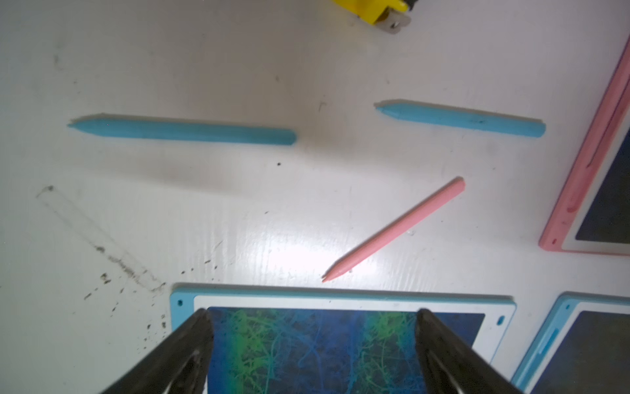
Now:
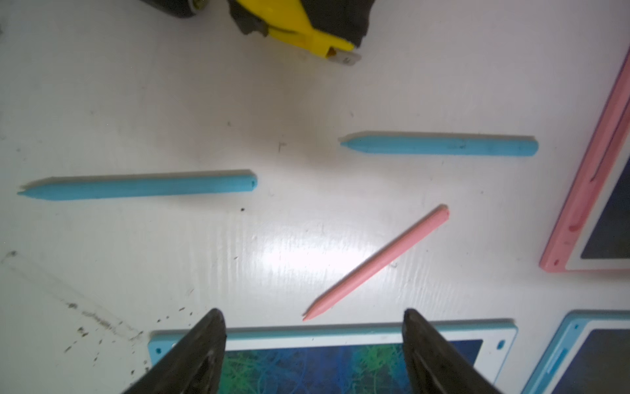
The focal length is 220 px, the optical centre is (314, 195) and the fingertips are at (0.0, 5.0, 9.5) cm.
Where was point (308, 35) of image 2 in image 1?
out of view
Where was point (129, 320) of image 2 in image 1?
[154, 269]
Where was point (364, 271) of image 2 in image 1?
[384, 235]
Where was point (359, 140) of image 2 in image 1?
[392, 106]
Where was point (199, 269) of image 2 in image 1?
[229, 221]
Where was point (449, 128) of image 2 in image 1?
[470, 104]
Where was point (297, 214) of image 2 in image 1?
[328, 174]
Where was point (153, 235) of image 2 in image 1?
[190, 182]
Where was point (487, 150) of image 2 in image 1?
[502, 127]
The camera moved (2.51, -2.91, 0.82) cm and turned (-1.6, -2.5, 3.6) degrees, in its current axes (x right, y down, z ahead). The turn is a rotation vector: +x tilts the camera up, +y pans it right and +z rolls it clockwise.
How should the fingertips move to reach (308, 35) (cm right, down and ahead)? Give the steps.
In image 1: out of view, so can't triangulate
Estimated depth ≈ 8.5 cm
Right of the camera ≈ -0.2 cm
Down from the camera ≈ -5.8 cm
Offset = (right, down, depth) - fingertips = (-0.2, -5.8, 8.5) - (0.0, 5.0, 9.5) = (-0.2, -10.8, -1.0) cm
Between the fingers? no
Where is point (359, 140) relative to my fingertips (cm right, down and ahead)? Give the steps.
In image 1: (392, 106)
Lens distortion: small
Corrected for the turn = (392, 106) rotated by (1.6, 2.5, -3.6) degrees = (398, 92)
Parallax in y = 92 - 140 = -48 px
Pixels from centre = 92 - 195 = -103 px
Depth = (focal length × move down - pixels from centre × move ahead) / parallax = (220 × (-2.91) - (-103) × 0.82) / (-48) = (-640.2 - (-84.46)) / (-48) = -555.74 / (-48) = 11.6 cm
Right of the camera ≈ 2.4 cm
Down from the camera ≈ -2.7 cm
Offset = (right, down, depth) - fingertips = (2.4, -2.7, 11.6) - (0.0, 5.0, 9.5) = (2.4, -7.7, 2.1) cm
Between the fingers? no
